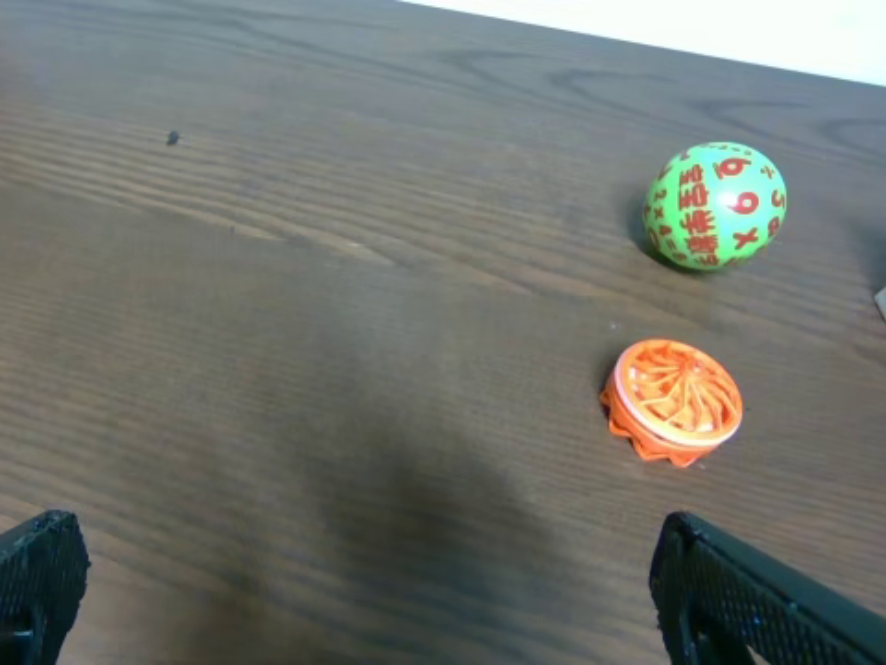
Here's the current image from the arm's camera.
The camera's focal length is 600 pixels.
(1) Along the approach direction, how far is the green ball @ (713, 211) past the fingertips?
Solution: 21.8 centimetres forward.
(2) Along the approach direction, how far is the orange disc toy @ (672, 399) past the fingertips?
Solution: 13.6 centimetres forward.
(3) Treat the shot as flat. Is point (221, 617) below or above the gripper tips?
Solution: Point (221, 617) appears below the gripper tips in the shot.
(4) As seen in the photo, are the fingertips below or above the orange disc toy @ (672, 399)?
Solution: The fingertips appear below the orange disc toy @ (672, 399) in the photo.
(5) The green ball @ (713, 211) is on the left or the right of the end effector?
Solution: I'd say right.
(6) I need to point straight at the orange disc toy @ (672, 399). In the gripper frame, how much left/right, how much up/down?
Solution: Go 12.8 centimetres right and 5.8 centimetres down.
